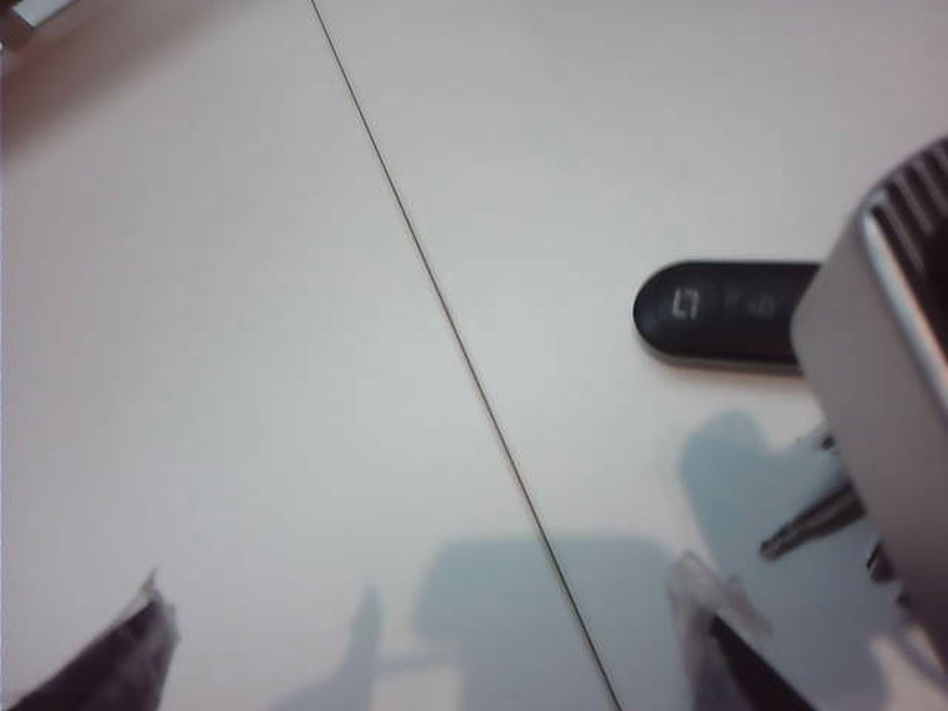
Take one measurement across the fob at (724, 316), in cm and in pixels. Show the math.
Real span ≈ 3.3 cm
Endpoints: (724, 362), (725, 262)
Span in the image = sqrt((725 - 724)^2 + (362 - 262)^2) = 100 px
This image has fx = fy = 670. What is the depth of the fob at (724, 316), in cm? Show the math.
Distance = focal length * real span / span in the image = 670 * 3.3 / 100 = 22.1 cm
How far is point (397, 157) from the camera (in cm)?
30.4
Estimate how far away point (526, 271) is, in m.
0.256
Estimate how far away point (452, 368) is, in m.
0.250
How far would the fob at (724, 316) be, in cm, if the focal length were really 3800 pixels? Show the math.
Distance = focal length * real span / span in the image = 3800 * 3.3 / 100 = 125.4 cm
